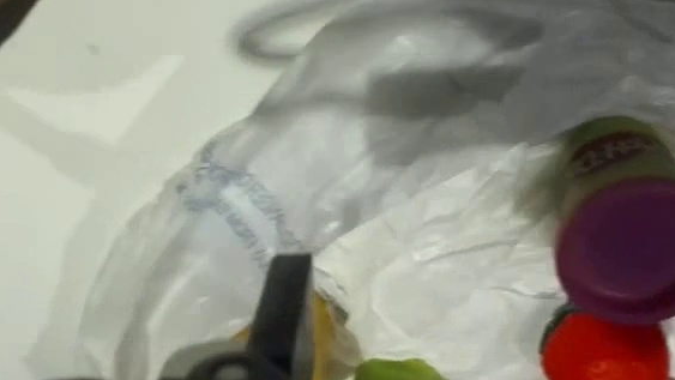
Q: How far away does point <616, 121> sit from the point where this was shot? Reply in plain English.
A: 11.0 inches or so.
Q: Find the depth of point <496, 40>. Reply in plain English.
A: Its depth is about 9.3 inches.
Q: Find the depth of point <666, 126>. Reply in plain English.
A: Looks like 11.1 inches.
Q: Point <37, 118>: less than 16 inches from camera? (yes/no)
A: Yes.
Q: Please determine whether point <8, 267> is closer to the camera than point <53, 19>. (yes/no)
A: No.
